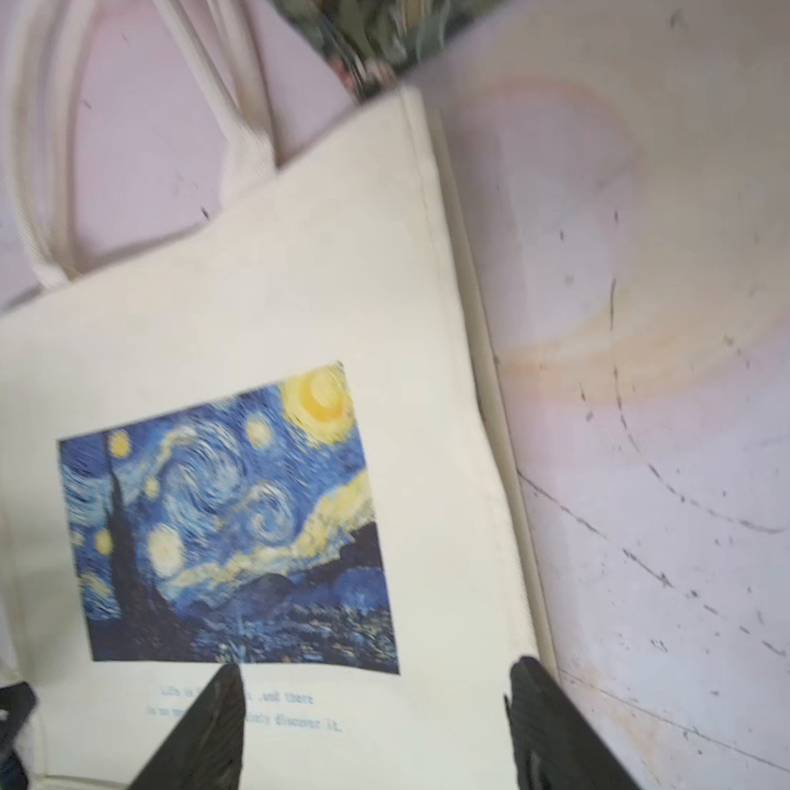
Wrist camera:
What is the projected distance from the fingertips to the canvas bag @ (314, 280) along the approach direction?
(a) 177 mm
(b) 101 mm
(a)
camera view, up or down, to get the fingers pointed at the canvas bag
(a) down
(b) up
(b)
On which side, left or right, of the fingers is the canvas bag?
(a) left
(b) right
(a)
